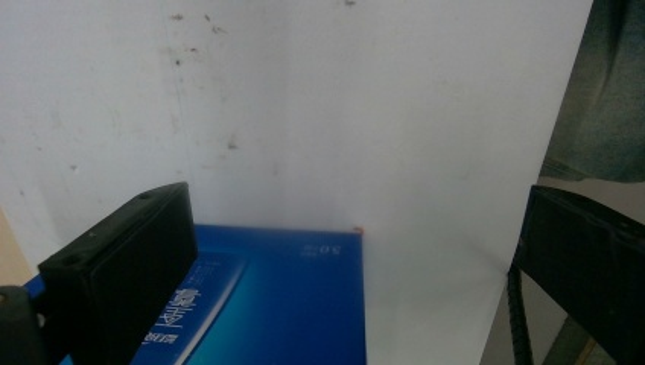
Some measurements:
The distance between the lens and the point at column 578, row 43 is 0.230 m.
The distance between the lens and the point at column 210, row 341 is 0.197 m.
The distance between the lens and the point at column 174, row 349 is 0.191 m.
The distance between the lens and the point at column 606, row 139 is 0.348 m.
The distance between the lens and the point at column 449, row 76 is 0.246 m.
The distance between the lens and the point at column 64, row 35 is 0.252 m.
